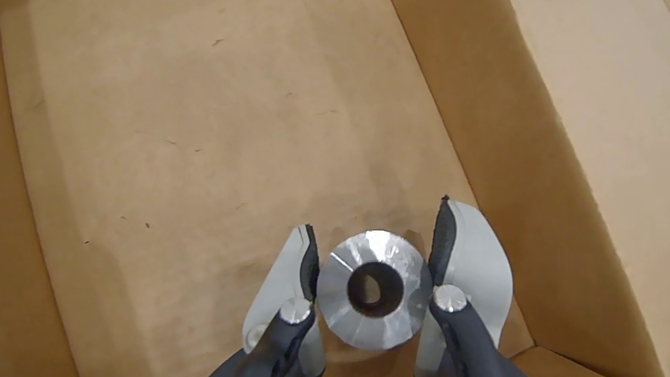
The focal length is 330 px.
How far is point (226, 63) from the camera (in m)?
0.161
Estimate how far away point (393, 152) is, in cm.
16.3
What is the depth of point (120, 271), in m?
0.146
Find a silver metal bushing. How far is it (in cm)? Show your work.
Location: (340, 305)
Opposite edges: (363, 350), (382, 230)
Size in the image = sqrt((382 - 363)^2 + (350 - 230)^2) = 121 px
Physical size: about 3.9 cm
Depth = focal length * physical size / size in the image = 330 * 3.9 / 121 = 10.6 cm
